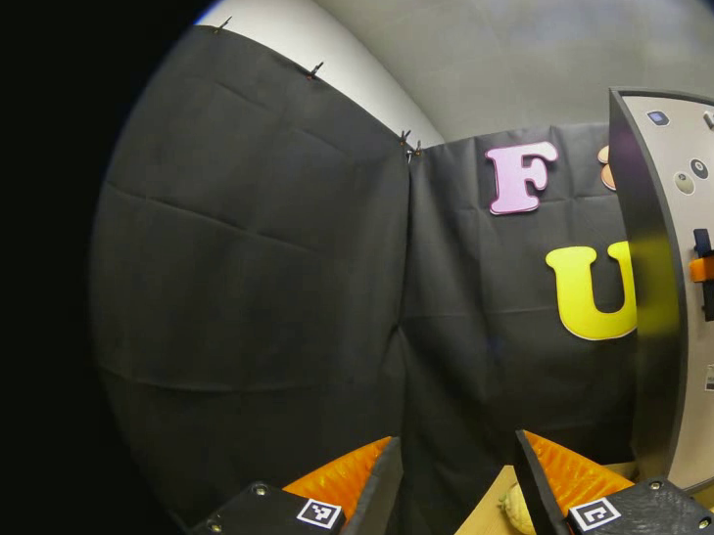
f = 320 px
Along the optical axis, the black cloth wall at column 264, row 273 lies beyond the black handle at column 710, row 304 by 75.2 cm.
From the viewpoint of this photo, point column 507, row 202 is 107.7 cm away.
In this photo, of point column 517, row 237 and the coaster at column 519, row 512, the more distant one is point column 517, row 237.
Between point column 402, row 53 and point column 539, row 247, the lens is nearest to point column 539, row 247.
